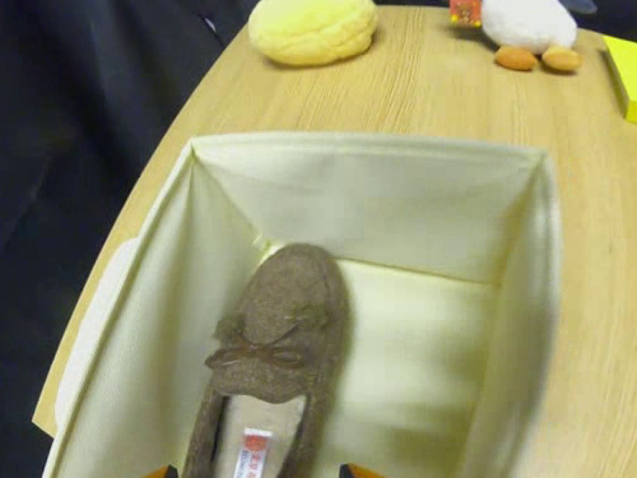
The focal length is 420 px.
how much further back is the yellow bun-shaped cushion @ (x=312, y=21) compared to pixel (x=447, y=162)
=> 9.4 inches
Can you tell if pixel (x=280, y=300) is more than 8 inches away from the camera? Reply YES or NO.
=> YES
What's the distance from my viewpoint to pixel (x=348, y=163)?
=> 8.5 inches
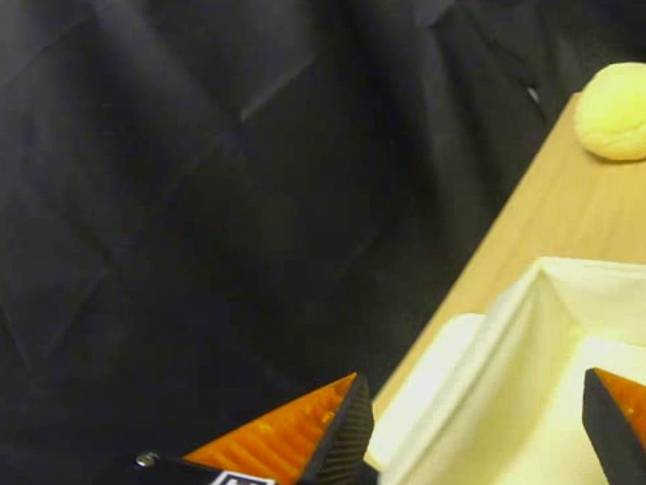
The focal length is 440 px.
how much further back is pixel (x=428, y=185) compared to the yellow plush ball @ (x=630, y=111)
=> 23.0 inches
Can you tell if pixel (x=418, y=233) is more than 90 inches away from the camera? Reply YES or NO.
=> NO
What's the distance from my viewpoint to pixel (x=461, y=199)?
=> 41.1 inches
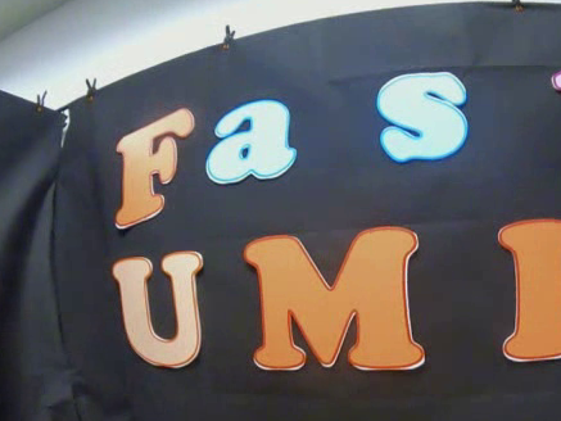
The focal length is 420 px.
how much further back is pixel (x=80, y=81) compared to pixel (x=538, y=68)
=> 32.8 inches
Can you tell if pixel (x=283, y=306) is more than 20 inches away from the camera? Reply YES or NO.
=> YES
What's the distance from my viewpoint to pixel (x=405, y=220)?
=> 32.3 inches
